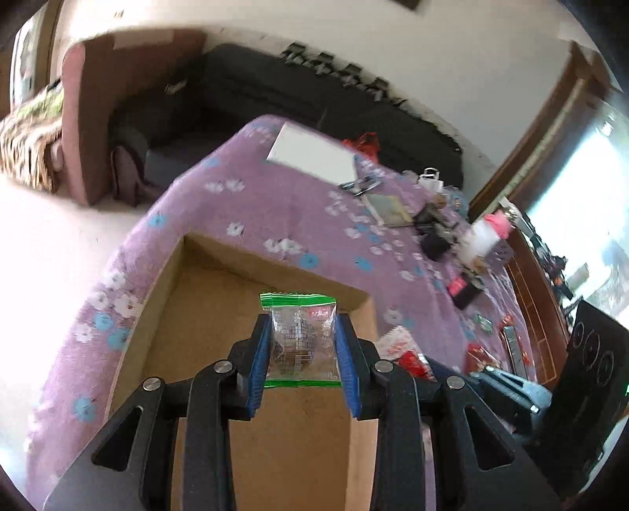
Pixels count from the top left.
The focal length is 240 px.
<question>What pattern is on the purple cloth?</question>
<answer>White and blue flowers</answer>
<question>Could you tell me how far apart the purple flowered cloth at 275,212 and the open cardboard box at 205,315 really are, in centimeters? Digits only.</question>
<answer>17.3</answer>
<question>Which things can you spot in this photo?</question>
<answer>I can see a clear packet with green edges, a cardboard box, a flowered cloth, a dark sofa, a white sheet and an assortment of small items.</answer>
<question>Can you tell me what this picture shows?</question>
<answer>A black gripper holds a small clear packet above an open cardboard box on a cloth-covered surface, with a sofa in the background.</answer>
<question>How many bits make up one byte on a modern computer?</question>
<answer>Eight bits</answer>
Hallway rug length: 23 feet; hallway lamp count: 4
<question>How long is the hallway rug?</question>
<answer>The hallway rug is 23 feet long.</answer>
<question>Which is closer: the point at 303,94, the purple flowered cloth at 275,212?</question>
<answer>purple flowered cloth at 275,212</answer>
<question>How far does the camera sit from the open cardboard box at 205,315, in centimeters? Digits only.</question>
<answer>20.1</answer>
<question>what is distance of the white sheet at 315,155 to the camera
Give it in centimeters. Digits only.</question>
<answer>47.8</answer>
